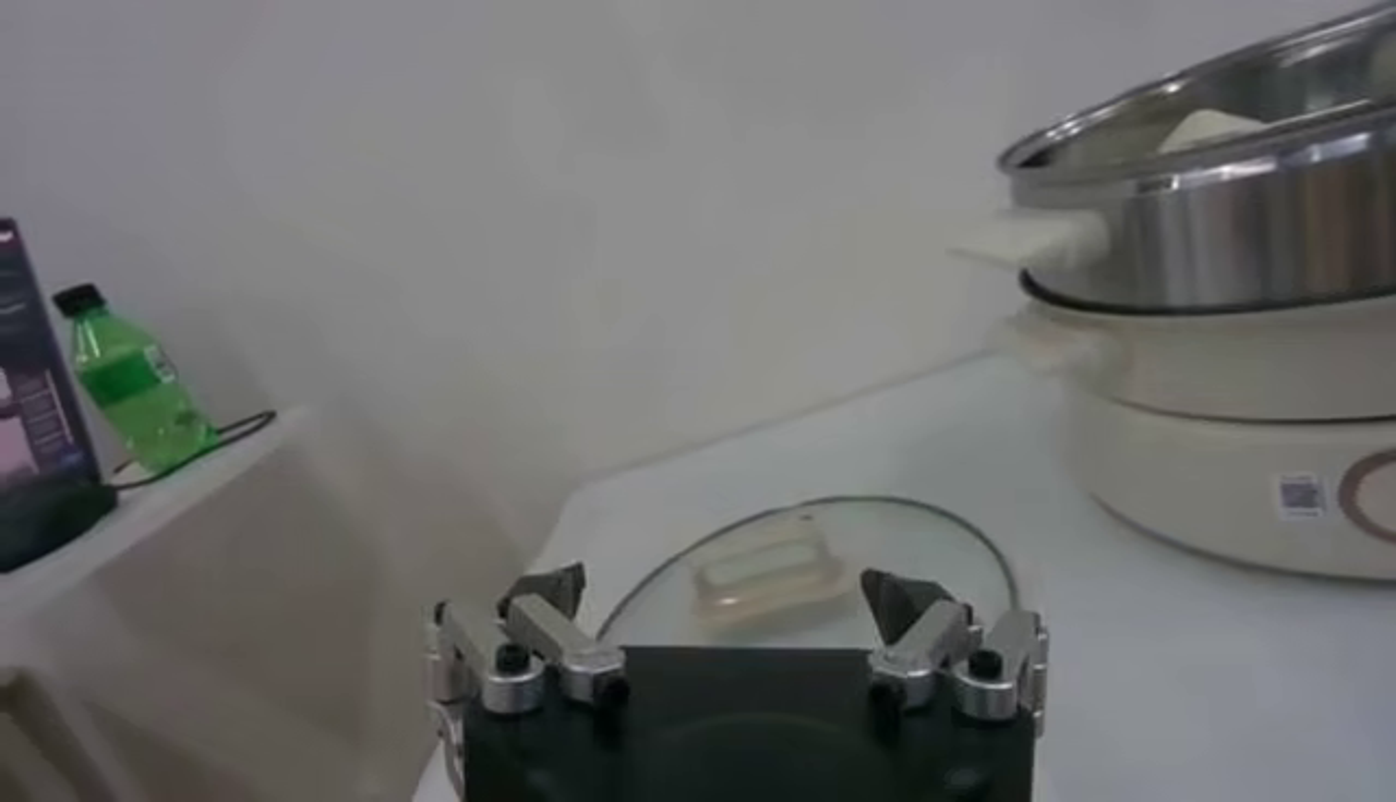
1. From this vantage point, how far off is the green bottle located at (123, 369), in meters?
That's 0.595 m.
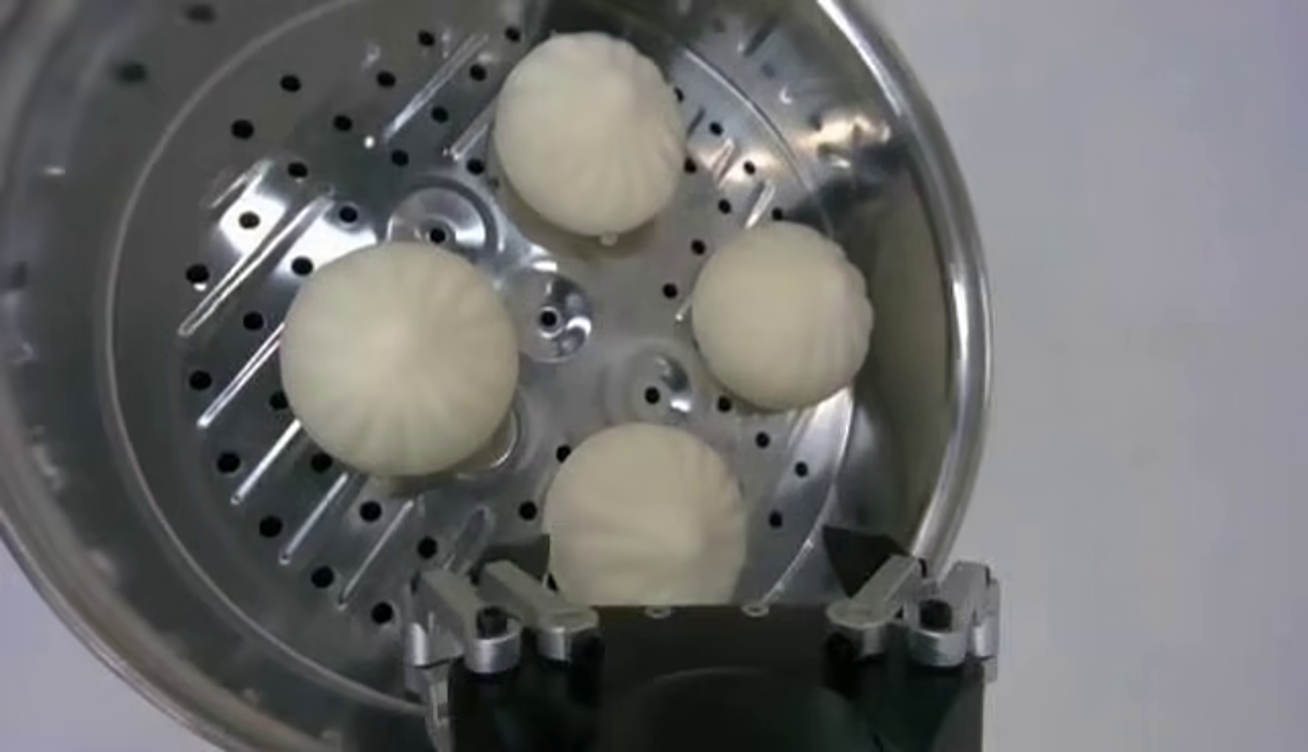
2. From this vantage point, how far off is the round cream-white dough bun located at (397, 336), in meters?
That's 0.187 m.
